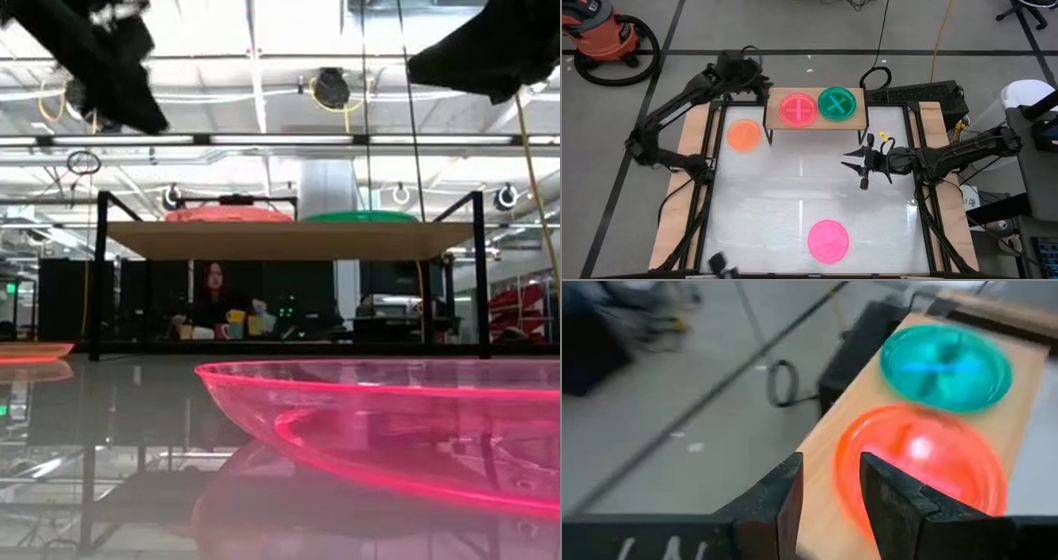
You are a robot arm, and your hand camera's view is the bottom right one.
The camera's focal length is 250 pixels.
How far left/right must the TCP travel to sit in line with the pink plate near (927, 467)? Right: 106 mm.
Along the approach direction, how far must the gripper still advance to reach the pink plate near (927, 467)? 126 mm.
